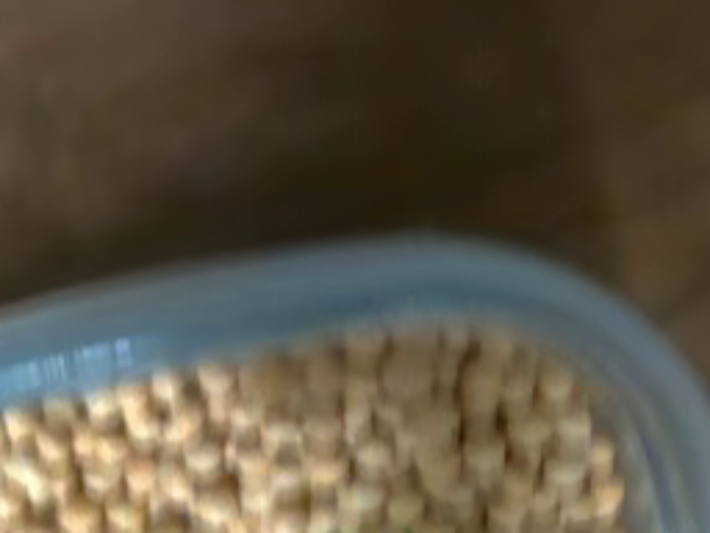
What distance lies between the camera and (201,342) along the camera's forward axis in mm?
125

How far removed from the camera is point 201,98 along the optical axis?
0.191 meters

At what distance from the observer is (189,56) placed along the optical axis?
0.190 m

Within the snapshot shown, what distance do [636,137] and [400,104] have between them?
0.048 m

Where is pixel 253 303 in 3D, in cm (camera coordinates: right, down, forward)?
(-1.4, 0.5, 12.5)

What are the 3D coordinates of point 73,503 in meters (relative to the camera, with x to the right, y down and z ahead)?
(-0.045, 0.038, 0.138)

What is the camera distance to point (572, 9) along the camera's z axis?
19.0 cm

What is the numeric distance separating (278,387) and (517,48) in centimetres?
9.5

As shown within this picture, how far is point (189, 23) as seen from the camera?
190mm

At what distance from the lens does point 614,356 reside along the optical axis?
12.4 centimetres

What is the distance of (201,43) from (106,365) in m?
0.088

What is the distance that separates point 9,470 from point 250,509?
1.57 inches

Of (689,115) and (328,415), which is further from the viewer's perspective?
(689,115)

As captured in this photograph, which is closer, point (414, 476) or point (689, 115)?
point (414, 476)

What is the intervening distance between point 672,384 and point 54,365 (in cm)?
8.5

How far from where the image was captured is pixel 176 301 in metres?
0.127

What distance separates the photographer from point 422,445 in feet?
0.445

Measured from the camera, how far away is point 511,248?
192 mm

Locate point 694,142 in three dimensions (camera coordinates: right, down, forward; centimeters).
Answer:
(6.7, -2.4, 19.1)

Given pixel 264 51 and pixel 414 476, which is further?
pixel 264 51

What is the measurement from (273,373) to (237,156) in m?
0.072
